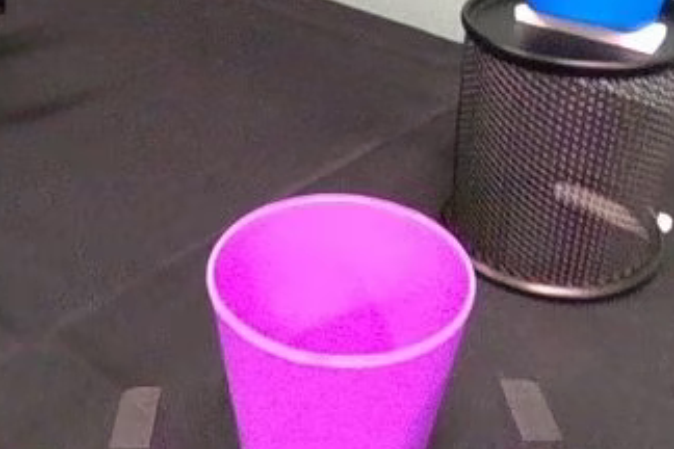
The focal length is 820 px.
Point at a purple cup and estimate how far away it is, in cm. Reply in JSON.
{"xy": [342, 294], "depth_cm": 23.0}
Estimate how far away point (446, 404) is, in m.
0.26
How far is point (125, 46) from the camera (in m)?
0.53
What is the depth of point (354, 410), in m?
0.17
